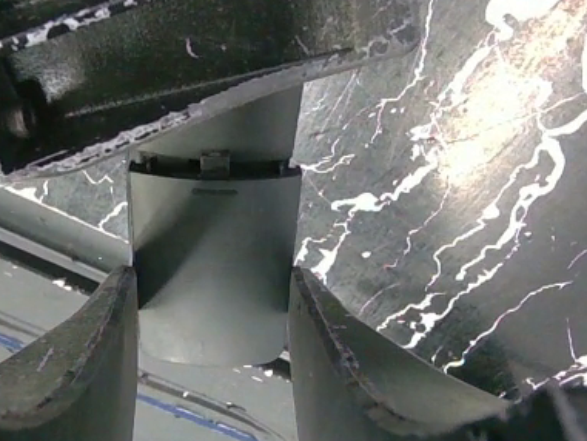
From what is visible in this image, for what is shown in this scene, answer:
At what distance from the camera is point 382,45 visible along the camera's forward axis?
11.0cm

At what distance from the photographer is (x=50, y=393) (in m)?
0.072

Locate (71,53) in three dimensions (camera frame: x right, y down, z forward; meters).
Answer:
(-0.039, -0.029, 0.102)

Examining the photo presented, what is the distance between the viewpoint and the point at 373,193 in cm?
28.1

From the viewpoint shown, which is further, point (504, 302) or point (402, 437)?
point (504, 302)

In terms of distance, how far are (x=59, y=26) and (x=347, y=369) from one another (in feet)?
0.222

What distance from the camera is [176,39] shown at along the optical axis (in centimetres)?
10.3

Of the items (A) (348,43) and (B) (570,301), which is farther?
(B) (570,301)

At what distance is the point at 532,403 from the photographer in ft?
0.129

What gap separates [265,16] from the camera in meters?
0.103

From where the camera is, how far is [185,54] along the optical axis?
105 millimetres

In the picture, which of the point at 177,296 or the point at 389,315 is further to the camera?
the point at 389,315

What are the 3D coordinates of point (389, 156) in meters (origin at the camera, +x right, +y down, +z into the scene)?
(0.041, -0.028, 0.270)

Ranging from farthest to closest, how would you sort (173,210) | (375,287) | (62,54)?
(375,287)
(173,210)
(62,54)

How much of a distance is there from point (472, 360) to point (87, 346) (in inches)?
11.20

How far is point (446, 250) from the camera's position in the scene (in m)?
0.299

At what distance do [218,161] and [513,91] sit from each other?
6.66 inches

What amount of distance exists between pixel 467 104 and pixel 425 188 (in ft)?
0.140

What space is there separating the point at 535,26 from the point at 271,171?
0.156m

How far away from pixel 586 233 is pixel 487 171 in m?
0.058

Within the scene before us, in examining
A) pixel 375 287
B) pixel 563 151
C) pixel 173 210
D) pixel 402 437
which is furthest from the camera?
pixel 375 287

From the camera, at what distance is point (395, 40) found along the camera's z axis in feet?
0.359

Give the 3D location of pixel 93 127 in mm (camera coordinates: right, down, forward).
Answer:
(-36, -17, 105)
